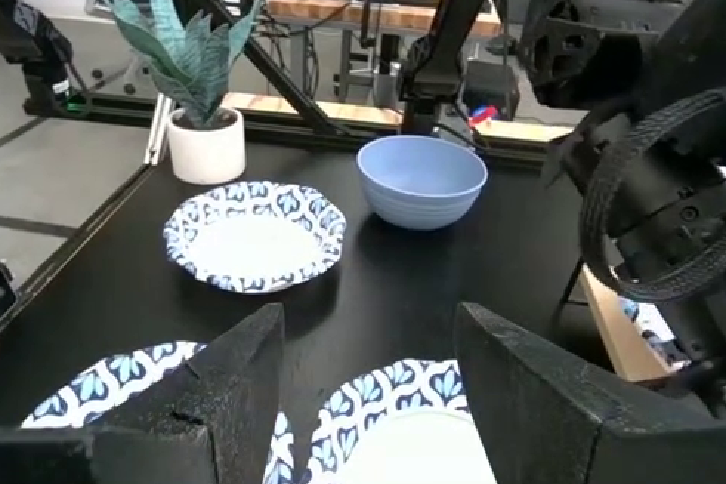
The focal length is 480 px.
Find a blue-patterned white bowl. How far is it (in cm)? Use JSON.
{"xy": [255, 234], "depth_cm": 54.5}
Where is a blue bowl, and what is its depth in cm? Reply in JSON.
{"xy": [422, 173], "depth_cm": 62.1}
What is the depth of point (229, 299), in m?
0.468
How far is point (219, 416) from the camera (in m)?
0.063
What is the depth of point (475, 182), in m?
0.561
